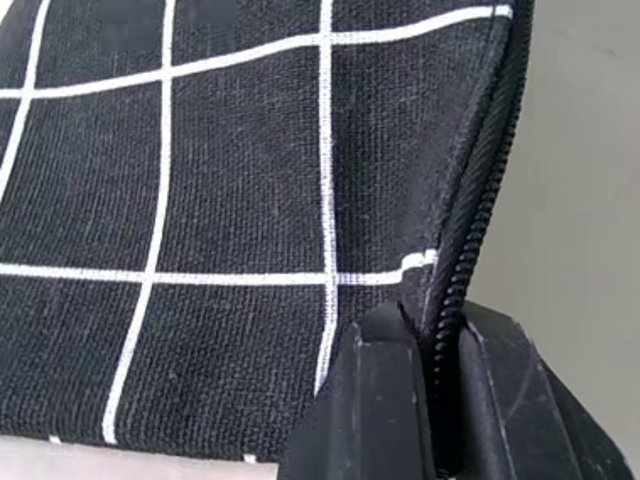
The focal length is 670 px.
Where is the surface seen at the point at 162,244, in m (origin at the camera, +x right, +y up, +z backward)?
(-0.031, -0.001, -0.136)

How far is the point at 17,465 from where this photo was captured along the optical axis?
14.5 cm

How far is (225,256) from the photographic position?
0.428ft

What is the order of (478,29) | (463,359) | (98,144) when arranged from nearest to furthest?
(463,359)
(478,29)
(98,144)

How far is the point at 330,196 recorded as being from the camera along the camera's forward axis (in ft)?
0.413

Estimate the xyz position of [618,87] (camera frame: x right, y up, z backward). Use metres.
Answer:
(0.073, 0.038, -0.161)

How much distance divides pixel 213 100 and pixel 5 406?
0.238 ft

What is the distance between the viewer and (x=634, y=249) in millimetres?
140

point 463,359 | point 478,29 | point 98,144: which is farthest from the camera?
point 98,144

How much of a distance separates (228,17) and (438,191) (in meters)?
0.075

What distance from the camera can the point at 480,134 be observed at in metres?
0.093

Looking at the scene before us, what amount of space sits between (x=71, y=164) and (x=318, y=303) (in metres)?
0.066

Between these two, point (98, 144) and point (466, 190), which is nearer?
point (466, 190)

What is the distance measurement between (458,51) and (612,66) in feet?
0.233

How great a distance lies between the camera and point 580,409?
0.222 feet

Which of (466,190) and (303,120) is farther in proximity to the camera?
(303,120)

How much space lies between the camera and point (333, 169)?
127mm

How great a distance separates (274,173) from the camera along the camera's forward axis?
0.132m

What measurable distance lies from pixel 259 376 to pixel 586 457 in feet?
0.220

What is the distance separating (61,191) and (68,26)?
4.0 cm

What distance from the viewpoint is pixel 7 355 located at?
0.436 ft

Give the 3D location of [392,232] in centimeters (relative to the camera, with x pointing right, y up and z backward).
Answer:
(1.3, 0.1, -11.7)
